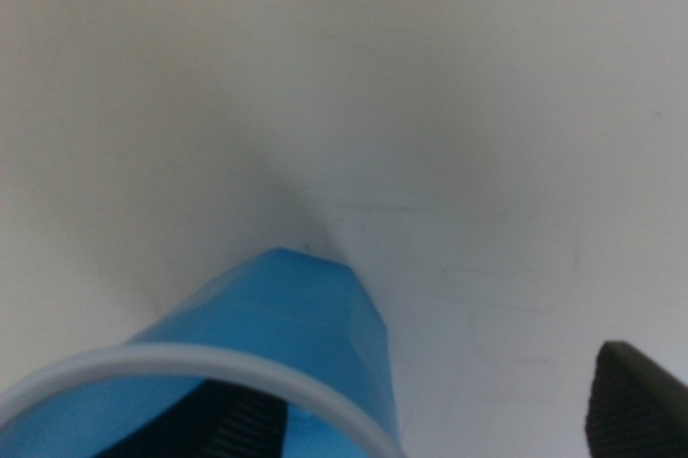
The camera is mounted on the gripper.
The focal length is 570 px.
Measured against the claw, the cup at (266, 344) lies left.
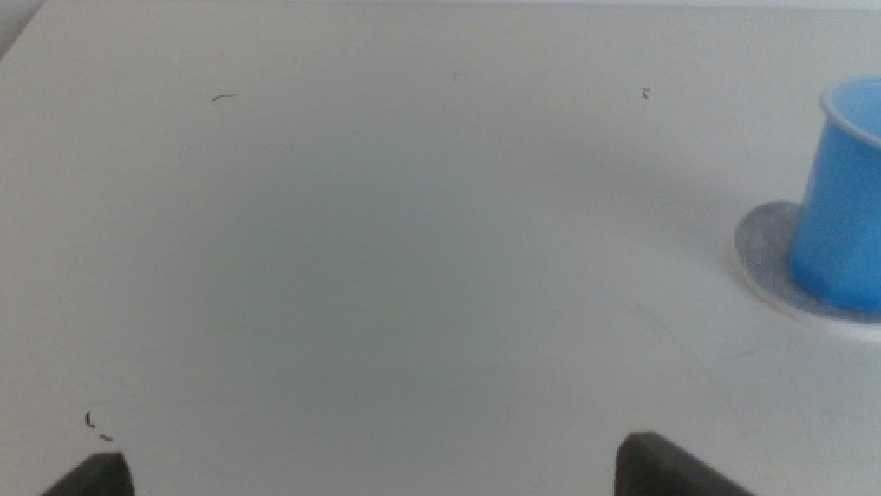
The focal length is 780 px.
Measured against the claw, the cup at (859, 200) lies right.
